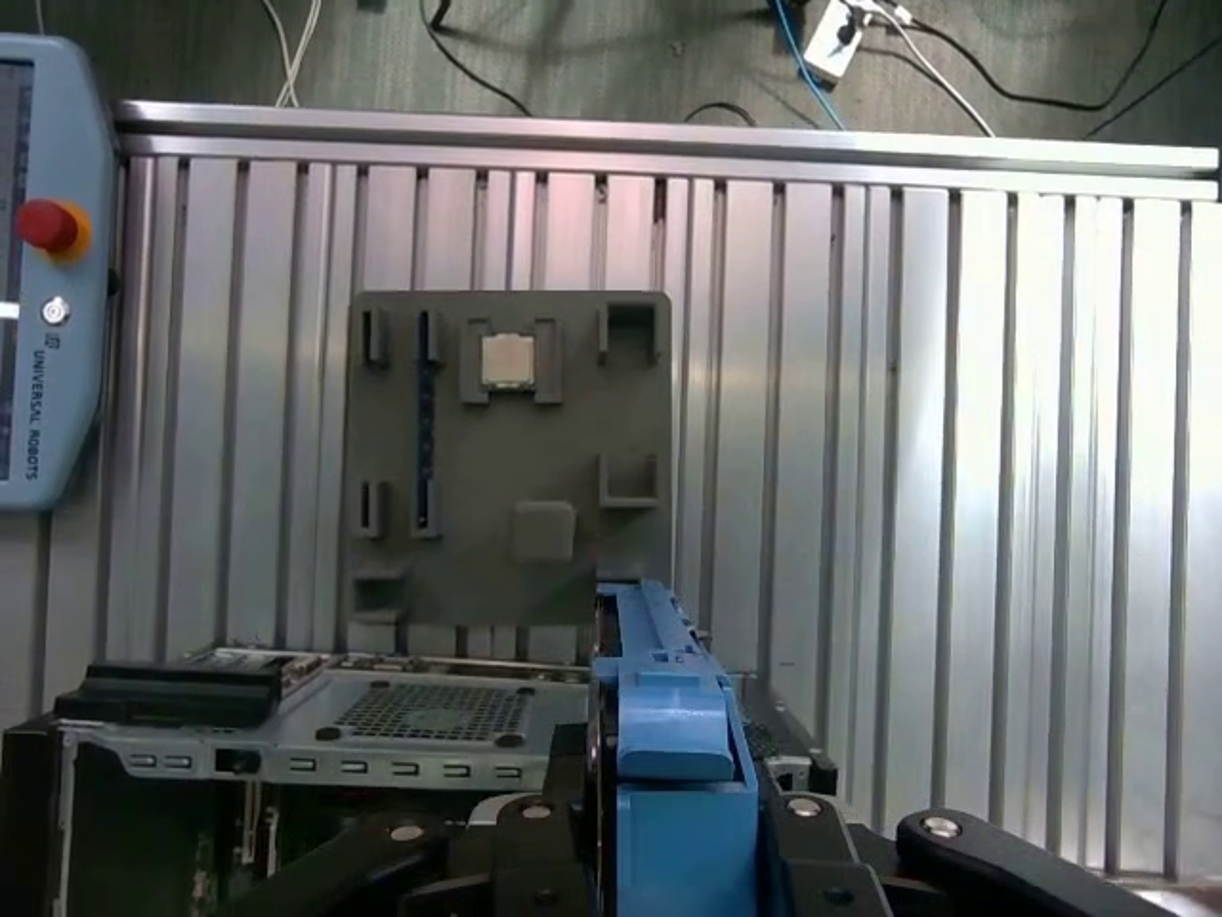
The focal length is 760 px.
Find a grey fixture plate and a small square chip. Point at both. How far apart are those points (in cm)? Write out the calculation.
Grey fixture plate: pixel (508, 470), depth ≈ 49.1 cm
Small square chip: pixel (508, 358), depth ≈ 48.2 cm
Difference across the image ≈ 7.2 cm
Depth difference = 49.1 − 48.2 = 0.9 cm
Distance = √(difference across the image² + depth difference²) = √(7.2² + 0.9²) = 7.3 cm
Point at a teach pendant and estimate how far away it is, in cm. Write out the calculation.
Position in the image: (44, 287)
Opposite edges: (58, 39), (58, 499)
Apparent size = 499 − 39 = 460 px
Physical size ≈ 28.7 cm
Depth = focal length × physical size / apparent size = 760 × 28.7 / 460 = 47.4 cm
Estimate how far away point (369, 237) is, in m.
0.50
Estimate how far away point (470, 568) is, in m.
0.49
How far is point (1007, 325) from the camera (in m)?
0.51
